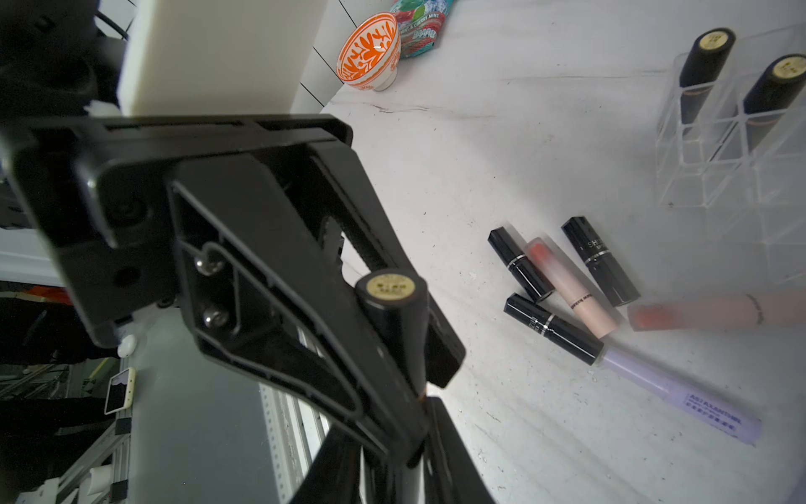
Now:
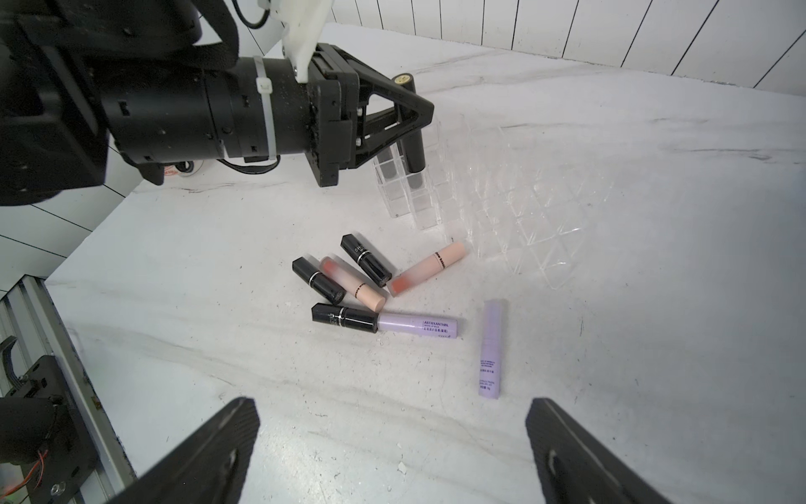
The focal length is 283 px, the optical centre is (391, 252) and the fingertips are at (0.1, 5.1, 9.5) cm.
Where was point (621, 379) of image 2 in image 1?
out of view
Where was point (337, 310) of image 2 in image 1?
[542, 314]
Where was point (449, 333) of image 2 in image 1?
[738, 433]
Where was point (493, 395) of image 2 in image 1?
out of view
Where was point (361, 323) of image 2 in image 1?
[575, 348]
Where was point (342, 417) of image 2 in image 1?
[520, 434]
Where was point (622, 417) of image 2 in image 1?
out of view
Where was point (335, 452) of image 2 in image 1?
[504, 466]
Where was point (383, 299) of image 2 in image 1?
[615, 326]
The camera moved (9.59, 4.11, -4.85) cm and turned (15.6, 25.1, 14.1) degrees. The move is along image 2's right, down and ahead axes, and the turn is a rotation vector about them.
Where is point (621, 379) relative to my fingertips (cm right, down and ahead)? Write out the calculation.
In image 1: out of view, so can't triangulate
Depth: about 23.9 cm
Right of the camera: about 19.6 cm
Down from the camera: about 10.0 cm
Offset = (right, down, depth) - fingertips = (19.6, 10.0, 23.9) - (0.1, 5.1, 9.5) = (19.5, 4.9, 14.4) cm
Would the fingertips close on that exact spot? no
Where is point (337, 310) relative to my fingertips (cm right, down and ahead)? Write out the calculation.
In image 1: (542, 314)
Lens distortion: small
Without the rotation = (542, 314) rotated by (-15.6, -25.1, -14.1) degrees = (431, 364)
Parallax in x = 431 - 337 = 94 px
Pixels from centre = 431 - 391 = 40 px
Depth = (focal length * move right - pixels from centre * move ahead) / parallax = (283 * 9.59 - 40 * (-4.85)) / 94 = (2713.97 - (-194)) / 94 = 2907.97 / 94 = 30.9 cm
Right of the camera: about -5.9 cm
Down from the camera: about 5.9 cm
Offset = (right, down, depth) - fingertips = (-5.9, 5.9, 30.9) - (0.1, 5.1, 9.5) = (-6.0, 0.8, 21.4) cm
Would the fingertips close on that exact spot? no
